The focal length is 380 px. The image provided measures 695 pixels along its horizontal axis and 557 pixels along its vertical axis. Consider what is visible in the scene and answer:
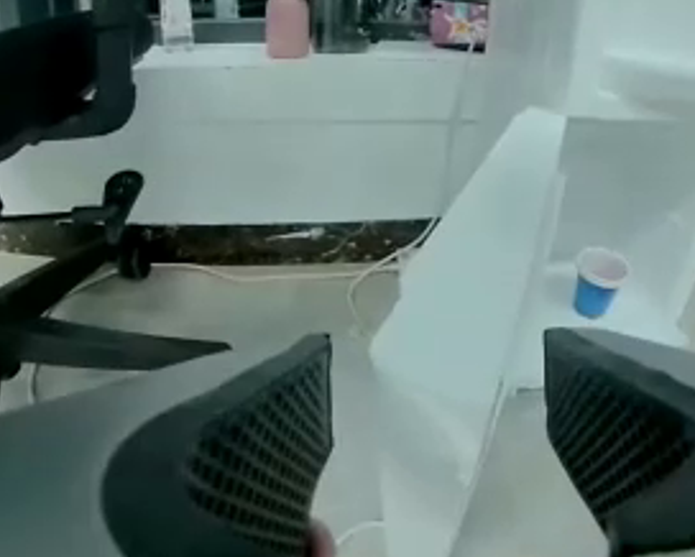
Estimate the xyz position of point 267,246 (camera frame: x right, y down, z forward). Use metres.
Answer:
(-0.150, -0.056, 0.737)

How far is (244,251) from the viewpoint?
747 millimetres

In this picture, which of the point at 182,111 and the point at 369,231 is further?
the point at 369,231

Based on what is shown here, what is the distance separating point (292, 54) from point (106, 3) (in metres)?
0.385

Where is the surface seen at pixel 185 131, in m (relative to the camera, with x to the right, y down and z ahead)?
(-0.276, -0.224, 0.601)

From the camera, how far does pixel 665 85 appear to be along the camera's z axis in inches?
8.54

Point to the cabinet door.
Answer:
(461, 289)

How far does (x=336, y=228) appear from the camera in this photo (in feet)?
2.331

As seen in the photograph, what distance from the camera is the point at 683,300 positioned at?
17.76 inches

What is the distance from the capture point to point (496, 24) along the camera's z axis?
0.386 metres

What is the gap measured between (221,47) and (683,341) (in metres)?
0.993

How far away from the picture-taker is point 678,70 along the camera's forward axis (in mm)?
203

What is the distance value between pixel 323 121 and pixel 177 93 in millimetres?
240

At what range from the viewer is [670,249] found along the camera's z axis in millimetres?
427

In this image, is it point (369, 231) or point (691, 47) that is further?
point (369, 231)

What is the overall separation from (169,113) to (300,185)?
0.246 m

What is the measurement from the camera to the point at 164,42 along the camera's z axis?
2.198ft
